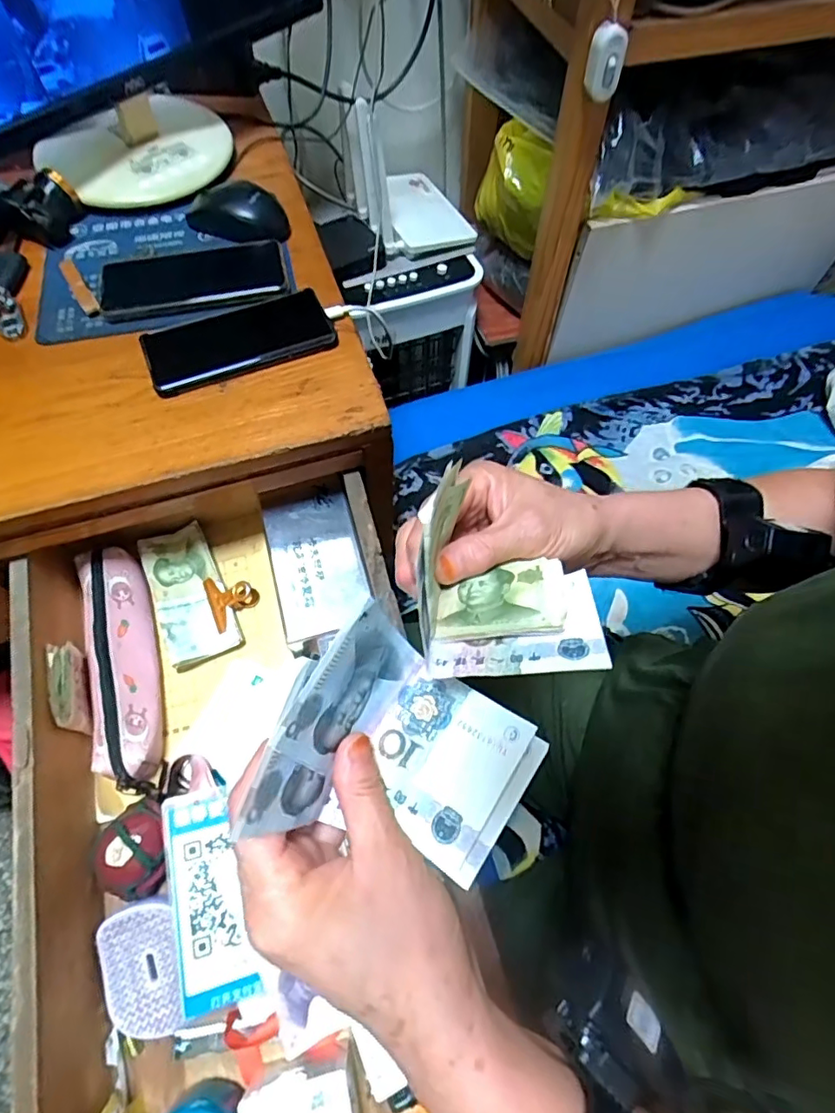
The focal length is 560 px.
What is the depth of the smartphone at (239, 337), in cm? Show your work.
Edge pixels: (147, 367), (327, 314)
True span parallel to the image plane ≈ 16.7 cm
Span in the image = √((327 − 147)² + (367 − 314)²) = 188 px
Depth = focal length × true span / span in the image = 560 × 16.7 / 188 = 49.7 cm
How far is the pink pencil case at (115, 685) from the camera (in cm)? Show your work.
Edge pixels: (113, 547), (133, 794)
True span parallel to the image plane ≈ 22.1 cm
Span in the image = √((133 − 113)² + (794 − 547)²) = 248 px
Depth = focal length × true span / span in the image = 560 × 22.1 / 248 = 49.9 cm
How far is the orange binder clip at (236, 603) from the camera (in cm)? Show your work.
Edge pixels: (206, 597), (259, 597)
True span parallel to the image plane ≈ 5.1 cm
Span in the image = 259 − 206 = 53 px
Depth = focal length × true span / span in the image = 560 × 5.1 / 53 = 53.9 cm
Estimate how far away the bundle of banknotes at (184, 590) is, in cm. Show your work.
Edge pixels: (165, 535), (209, 659)
True span parallel to the image plane ≈ 12.6 cm
Span in the image = √((209 − 165)² + (659 − 535)²) = 132 px
Depth = focal length × true span / span in the image = 560 × 12.6 / 132 = 53.5 cm
